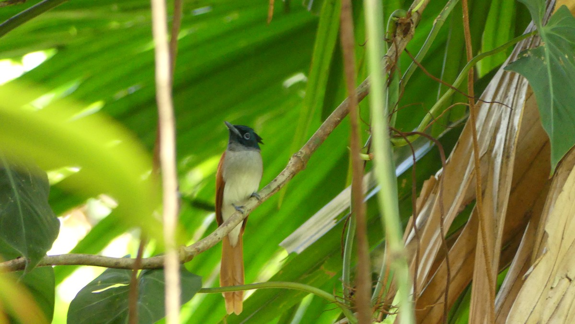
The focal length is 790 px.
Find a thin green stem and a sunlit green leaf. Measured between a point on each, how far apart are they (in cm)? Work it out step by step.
Thin green stem: at (285, 286), depth ≈ 77.3 cm
Sunlit green leaf: at (116, 296), depth ≈ 78.1 cm
Difference in the image plane ≈ 16.7 cm
Depth difference = 78.1 − 77.3 = 0.8 cm
Total distance = √(difference in the image plane² + depth difference²) = √(16.7² + 0.8²) = 16.7 cm
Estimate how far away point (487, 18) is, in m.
0.92
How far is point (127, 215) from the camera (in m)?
0.44
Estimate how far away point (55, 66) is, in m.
0.96
